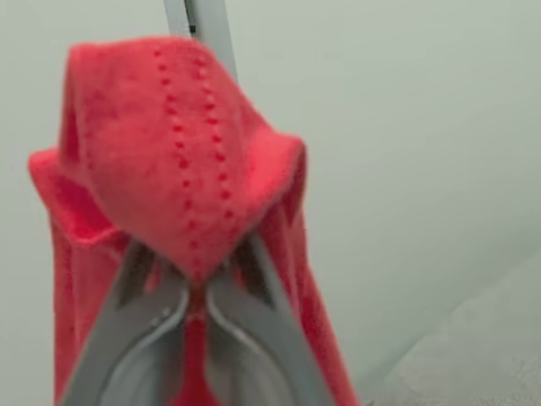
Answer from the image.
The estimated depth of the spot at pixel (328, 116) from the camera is 861 millimetres.
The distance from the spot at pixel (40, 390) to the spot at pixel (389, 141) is 584 millimetres.
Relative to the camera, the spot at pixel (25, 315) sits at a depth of 596 millimetres.
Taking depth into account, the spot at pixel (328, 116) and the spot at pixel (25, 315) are 464 millimetres apart.
